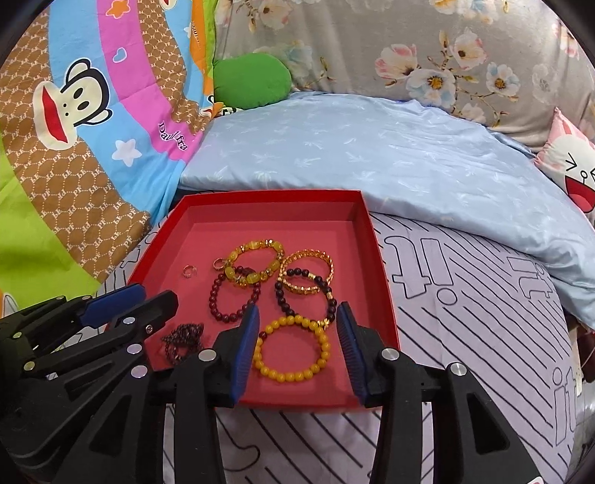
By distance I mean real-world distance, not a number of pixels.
Input: How far is the spot at (356, 380) from the spot at (110, 212)?
Output: I get 0.436 m.
Input: Range to the spot at (458, 180)?
Output: About 0.345 m from the camera.
Input: Compare the depth of the spot at (350, 217) and the spot at (141, 80); which is closer to the camera?
Output: Should be the spot at (350, 217).
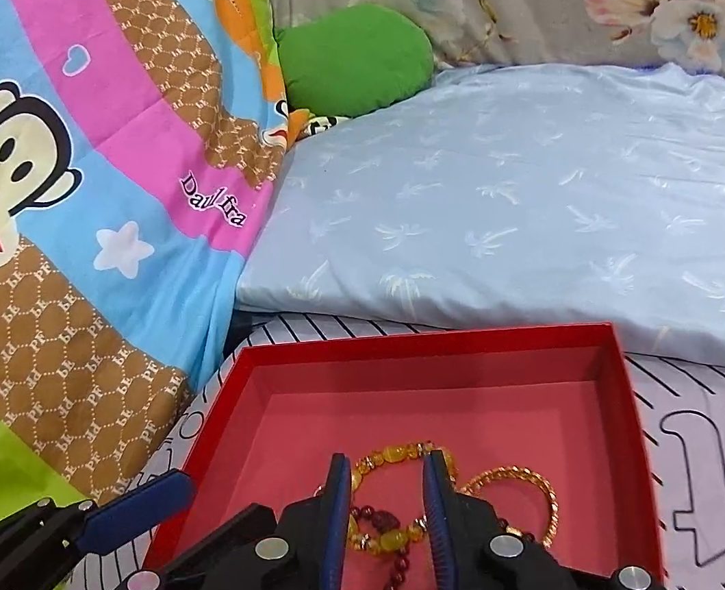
Input: How far is the spot at (422, 282) from the spot at (363, 576)?
Output: I get 0.199 m.
Input: Range to the spot at (307, 149)?
Output: About 0.690 m from the camera.
Input: Compare the depth of the spot at (363, 576) and the spot at (277, 321); which is closer to the camera?
Output: Should be the spot at (363, 576).
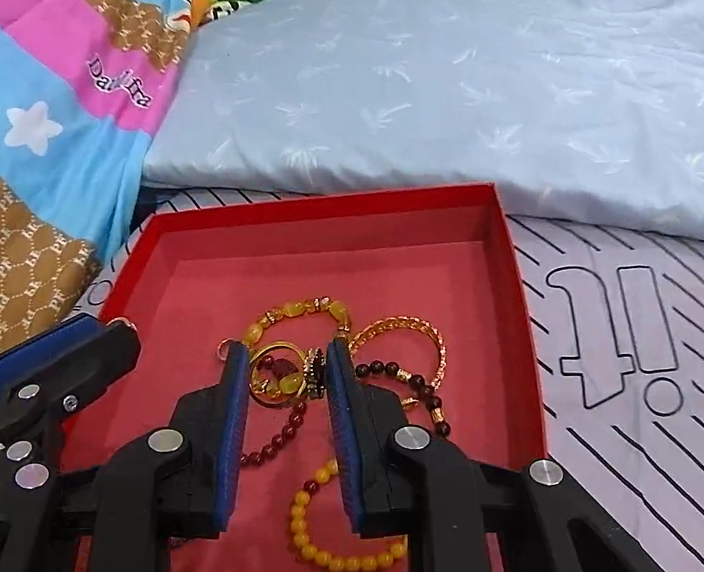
Input: How far is the spot at (462, 174) from the spot at (340, 171)?
Output: I get 0.088 m.
Input: Range to the spot at (340, 171)?
Output: About 0.316 m from the camera.
Input: Compare the depth of the spot at (526, 18) and the spot at (276, 189); which is closer to the camera?
Output: Should be the spot at (276, 189).
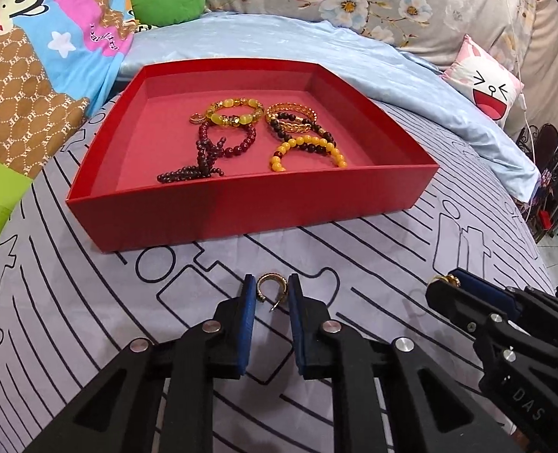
Input: How far is the spot at (466, 145) from the spot at (206, 108)?
Output: I get 0.474 m.
Input: Range to the spot at (362, 320)?
Output: About 0.126 m from the camera.
Input: Compare the depth of the spot at (330, 215) and the spot at (466, 145); which is closer to the camera?
Output: Should be the spot at (330, 215).
